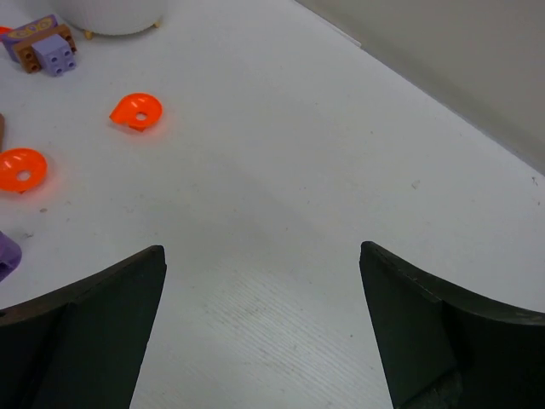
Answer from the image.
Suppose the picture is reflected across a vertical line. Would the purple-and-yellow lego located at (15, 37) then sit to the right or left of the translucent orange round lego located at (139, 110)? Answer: Right.
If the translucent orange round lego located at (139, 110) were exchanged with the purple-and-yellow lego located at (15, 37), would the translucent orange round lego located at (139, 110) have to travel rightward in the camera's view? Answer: No.
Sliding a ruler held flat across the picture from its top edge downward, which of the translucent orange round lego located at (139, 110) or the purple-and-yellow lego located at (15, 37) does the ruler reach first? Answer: The purple-and-yellow lego.
